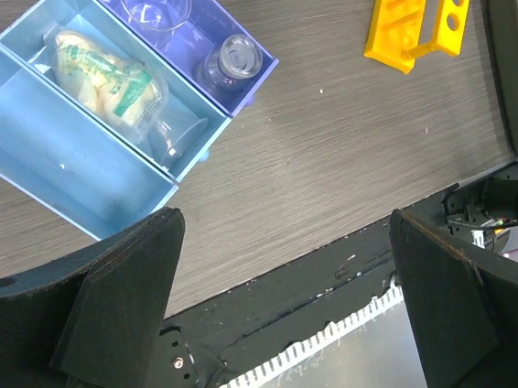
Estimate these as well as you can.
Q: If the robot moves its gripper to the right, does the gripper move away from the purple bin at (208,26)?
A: yes
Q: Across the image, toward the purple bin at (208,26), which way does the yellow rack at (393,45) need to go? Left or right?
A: left
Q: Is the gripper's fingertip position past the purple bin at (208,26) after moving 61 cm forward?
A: yes
